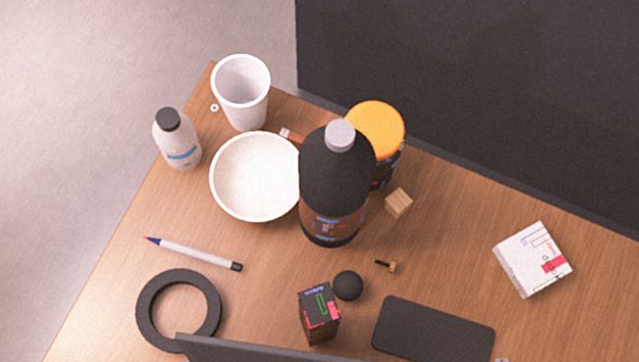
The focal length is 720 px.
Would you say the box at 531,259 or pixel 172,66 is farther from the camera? pixel 172,66
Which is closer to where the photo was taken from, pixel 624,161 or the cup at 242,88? cup at 242,88
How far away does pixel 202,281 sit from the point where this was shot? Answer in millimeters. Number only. 966
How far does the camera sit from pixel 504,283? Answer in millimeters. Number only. 995
